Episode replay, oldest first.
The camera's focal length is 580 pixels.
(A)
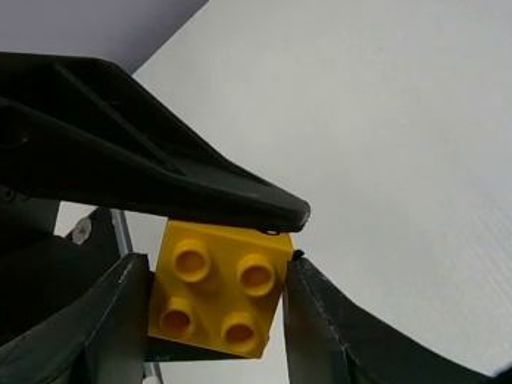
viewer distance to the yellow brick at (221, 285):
13.9 cm.
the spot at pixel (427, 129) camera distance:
41.4 cm.
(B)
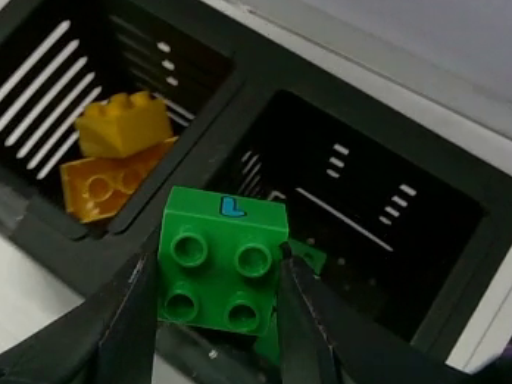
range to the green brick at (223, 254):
14.3 cm.
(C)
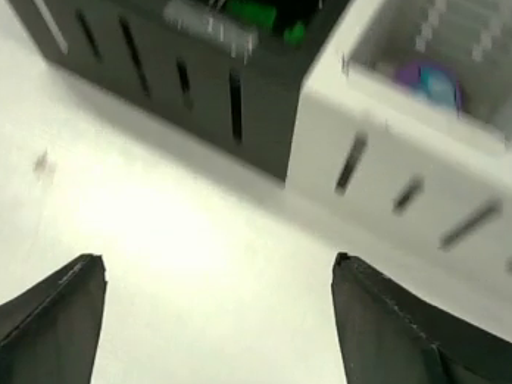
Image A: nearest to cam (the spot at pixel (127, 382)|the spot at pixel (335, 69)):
The spot at pixel (127, 382).
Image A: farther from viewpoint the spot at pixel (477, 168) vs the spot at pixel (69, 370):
The spot at pixel (477, 168).
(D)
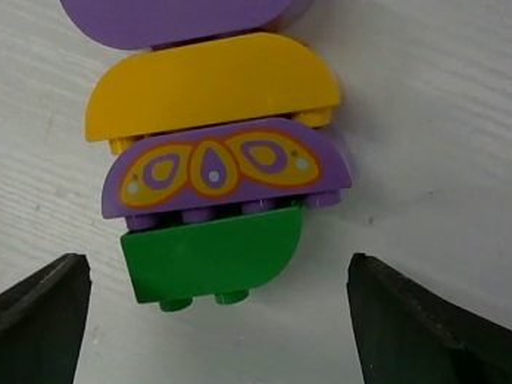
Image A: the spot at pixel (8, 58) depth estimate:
13.5 cm.
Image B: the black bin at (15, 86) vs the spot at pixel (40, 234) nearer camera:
The spot at pixel (40, 234).
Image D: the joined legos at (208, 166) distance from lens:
13.9 cm.
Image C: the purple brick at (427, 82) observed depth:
32.4 cm.
